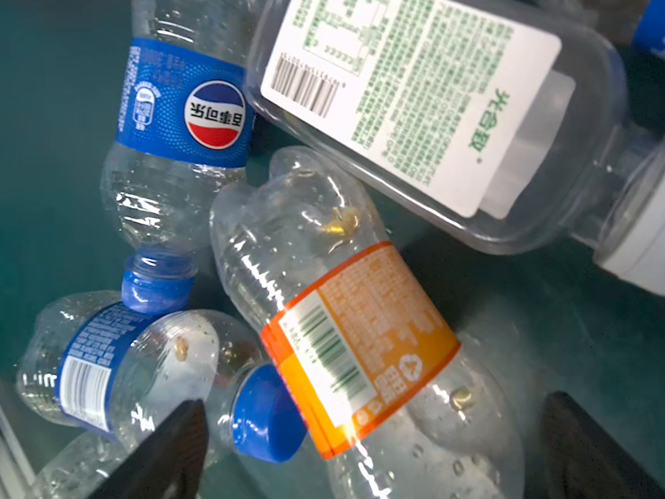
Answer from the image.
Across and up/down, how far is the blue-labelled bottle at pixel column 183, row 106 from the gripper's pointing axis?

left 6.8 cm, then up 4.5 cm

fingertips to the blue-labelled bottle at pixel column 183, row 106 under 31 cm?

yes

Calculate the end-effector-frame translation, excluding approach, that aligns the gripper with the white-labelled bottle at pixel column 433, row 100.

right 2.4 cm, then up 5.6 cm

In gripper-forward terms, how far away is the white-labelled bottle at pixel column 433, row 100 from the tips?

about 6.0 cm

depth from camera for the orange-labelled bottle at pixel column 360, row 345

about 11.5 cm

